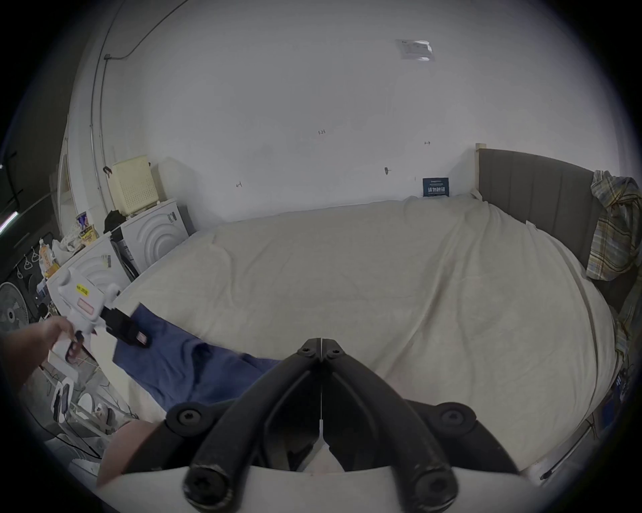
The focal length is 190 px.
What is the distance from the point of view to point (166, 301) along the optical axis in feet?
1.66

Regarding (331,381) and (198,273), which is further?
(198,273)

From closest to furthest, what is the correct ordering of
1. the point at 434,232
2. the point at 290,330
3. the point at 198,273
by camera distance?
the point at 290,330, the point at 434,232, the point at 198,273

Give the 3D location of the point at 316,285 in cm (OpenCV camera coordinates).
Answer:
(-1.0, 7.0, 45.8)

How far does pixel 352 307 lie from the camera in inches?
14.82

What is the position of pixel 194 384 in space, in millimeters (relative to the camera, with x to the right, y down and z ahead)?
(-209, 211, 219)

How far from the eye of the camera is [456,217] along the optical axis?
2.074 ft

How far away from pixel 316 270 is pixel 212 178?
1241 millimetres

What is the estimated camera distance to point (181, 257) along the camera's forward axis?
84.6cm

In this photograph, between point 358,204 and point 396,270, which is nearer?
point 396,270

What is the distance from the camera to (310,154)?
103.6cm

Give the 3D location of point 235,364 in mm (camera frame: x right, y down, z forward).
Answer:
(-139, 176, 258)

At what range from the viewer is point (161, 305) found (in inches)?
19.42

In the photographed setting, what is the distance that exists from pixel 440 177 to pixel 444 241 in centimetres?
71.0

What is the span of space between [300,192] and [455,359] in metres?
1.16

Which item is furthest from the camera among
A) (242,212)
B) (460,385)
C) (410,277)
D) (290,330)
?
(242,212)

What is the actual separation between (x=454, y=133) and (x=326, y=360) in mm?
1313

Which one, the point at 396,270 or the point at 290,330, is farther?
the point at 396,270

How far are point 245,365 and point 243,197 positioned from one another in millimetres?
1239

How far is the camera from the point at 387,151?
945 millimetres

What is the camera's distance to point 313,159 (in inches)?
41.21

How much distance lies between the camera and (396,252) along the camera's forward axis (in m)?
0.51

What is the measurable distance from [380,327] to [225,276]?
0.50 meters
